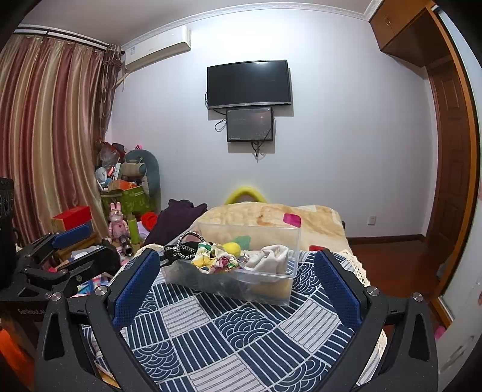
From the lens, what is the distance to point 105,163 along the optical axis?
1.682 metres

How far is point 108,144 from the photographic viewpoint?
1666 mm

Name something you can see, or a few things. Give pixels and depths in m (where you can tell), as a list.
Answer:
- blue-and-white patterned cloth (211, 332): 0.230 m
- floral cloth (217, 259): 0.266 m
- clear plastic bin (271, 289)
- black beaded band (181, 249)
- beige blanket (271, 217): 0.847 m
- white cloth (271, 259): 0.256 m

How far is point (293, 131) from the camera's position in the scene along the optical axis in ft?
4.819

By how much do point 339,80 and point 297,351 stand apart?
1866 millimetres

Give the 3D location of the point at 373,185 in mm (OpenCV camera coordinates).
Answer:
(1301, -139, 1405)

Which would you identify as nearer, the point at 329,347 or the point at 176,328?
the point at 329,347

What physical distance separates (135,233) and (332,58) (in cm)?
216.6

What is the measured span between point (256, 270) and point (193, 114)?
1687mm

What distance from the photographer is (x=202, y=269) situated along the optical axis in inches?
10.04

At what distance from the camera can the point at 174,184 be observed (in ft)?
6.051

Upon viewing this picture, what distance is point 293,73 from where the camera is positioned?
1320mm

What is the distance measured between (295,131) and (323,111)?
0.320m

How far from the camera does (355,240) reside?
1573 millimetres

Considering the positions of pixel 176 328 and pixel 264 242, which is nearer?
pixel 176 328

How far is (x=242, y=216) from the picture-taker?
873 millimetres

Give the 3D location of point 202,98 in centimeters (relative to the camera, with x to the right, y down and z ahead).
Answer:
(-31.4, -96.0, 155.3)

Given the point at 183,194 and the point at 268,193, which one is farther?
the point at 183,194
